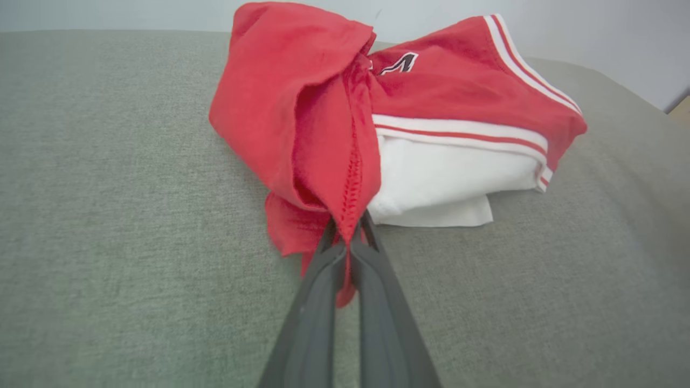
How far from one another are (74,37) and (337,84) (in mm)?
330

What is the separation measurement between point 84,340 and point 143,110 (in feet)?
0.50

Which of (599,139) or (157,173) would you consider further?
(599,139)

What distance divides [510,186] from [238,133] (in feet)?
0.54

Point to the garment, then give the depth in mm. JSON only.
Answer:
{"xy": [431, 108], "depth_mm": 152}

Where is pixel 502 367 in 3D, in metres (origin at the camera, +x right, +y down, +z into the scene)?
(0.077, 0.079, 0.124)

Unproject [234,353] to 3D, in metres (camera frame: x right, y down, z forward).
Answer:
(-0.047, 0.063, 0.109)

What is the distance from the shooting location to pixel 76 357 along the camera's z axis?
9.9 cm

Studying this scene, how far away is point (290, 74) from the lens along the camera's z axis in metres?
0.14

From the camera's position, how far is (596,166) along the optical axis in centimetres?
23.3

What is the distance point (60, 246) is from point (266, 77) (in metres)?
0.13

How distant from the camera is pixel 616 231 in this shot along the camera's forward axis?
186 millimetres

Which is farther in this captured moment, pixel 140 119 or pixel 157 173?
pixel 140 119

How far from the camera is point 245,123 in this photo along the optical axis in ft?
0.44

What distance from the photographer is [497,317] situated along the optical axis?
13.7 cm

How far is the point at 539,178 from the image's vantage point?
0.18 metres

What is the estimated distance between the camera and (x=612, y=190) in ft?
0.71

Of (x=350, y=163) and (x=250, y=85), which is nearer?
(x=350, y=163)
